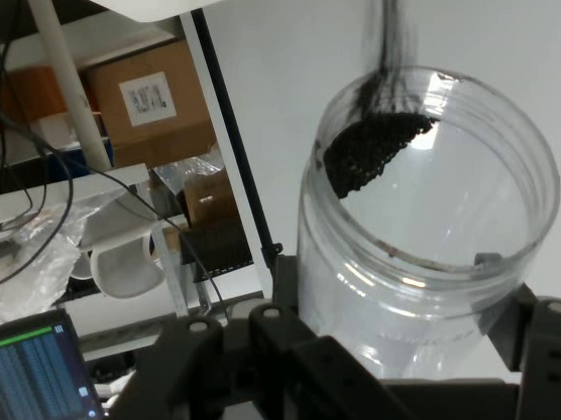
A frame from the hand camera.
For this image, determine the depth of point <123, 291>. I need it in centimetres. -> 259.3
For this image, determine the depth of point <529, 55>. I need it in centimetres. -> 100.1
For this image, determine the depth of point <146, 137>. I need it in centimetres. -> 135.0
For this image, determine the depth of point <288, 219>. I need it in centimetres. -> 117.6
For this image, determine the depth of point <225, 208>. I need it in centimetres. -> 187.8
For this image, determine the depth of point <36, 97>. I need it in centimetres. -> 120.0
